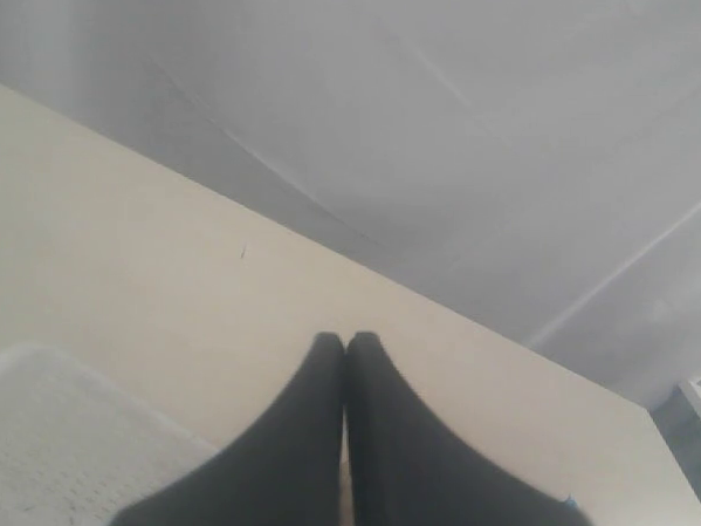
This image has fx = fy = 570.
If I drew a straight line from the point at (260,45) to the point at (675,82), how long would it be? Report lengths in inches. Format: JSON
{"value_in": 25}
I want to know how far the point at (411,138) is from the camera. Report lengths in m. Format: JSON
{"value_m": 0.87}
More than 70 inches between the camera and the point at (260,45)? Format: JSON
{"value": false}
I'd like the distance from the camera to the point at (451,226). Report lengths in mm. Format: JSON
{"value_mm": 1000}
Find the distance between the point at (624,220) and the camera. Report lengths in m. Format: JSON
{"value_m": 1.05}
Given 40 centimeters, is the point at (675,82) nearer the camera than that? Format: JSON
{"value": false}
